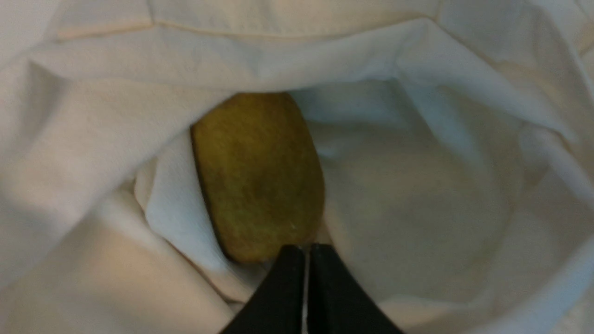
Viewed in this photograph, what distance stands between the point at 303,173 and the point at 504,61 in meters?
0.080

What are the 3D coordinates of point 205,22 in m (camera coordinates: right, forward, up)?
(-0.027, 0.122, 0.043)

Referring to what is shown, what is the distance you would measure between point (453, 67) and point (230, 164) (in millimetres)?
81

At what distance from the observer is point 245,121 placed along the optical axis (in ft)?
0.416

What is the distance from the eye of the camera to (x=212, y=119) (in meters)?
0.126

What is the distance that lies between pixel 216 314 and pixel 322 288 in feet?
0.208

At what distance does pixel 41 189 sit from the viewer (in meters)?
0.119

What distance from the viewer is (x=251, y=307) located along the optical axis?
0.083m

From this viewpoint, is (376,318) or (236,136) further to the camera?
(236,136)

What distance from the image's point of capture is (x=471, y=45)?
14.4cm

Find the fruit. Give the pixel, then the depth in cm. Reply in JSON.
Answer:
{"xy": [257, 176], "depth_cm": 12.7}

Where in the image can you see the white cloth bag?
(440, 195)

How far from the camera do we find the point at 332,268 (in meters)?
0.099

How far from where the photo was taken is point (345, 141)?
0.169 m

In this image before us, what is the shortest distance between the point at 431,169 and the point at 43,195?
135mm

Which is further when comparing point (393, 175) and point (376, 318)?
point (393, 175)

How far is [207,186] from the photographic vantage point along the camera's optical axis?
0.128 m

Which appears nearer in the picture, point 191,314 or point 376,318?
point 376,318

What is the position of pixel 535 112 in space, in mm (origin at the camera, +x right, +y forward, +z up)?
(80, 142, 20)
